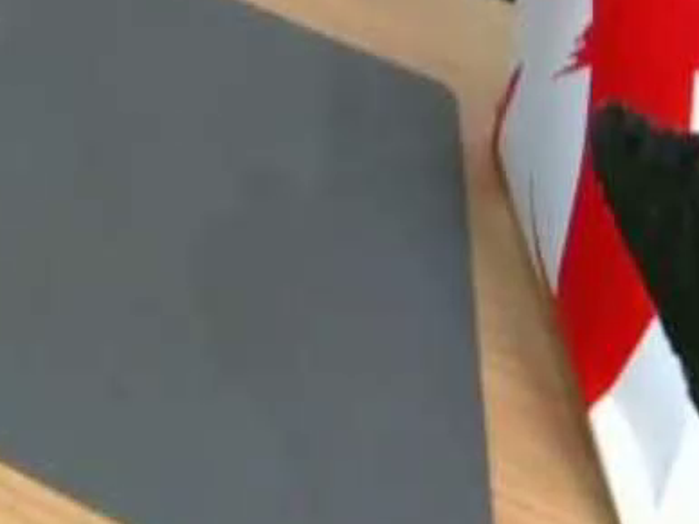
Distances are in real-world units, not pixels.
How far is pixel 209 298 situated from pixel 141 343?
4.2cm

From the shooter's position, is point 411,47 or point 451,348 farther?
point 411,47

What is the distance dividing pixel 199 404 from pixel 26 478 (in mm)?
71

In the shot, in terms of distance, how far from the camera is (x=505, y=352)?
42.1cm

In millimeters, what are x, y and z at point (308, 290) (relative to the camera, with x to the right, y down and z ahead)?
(-20, 10, 398)

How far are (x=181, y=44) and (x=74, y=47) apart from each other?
7.4cm

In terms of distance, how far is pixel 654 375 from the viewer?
1.092ft

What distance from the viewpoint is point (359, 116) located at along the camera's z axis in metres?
0.541

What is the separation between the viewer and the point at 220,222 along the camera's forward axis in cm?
40.7

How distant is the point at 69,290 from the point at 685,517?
22.9 cm

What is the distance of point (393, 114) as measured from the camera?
56.0cm

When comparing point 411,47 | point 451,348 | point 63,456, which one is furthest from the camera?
point 411,47

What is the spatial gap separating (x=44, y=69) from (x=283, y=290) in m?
0.167

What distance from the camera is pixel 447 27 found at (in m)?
0.719

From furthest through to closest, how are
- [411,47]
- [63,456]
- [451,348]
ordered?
[411,47], [451,348], [63,456]

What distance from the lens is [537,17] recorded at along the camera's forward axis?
40.5cm

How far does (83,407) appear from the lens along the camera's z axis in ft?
0.989

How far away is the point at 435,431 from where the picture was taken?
36.5 centimetres

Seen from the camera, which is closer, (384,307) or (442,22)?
(384,307)

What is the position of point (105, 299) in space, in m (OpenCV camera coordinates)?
(-0.099, 0.012, 0.342)

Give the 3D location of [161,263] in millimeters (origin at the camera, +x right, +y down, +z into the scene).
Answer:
(-82, 1, 370)

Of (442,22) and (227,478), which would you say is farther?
(442,22)

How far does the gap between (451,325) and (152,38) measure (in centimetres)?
22.7
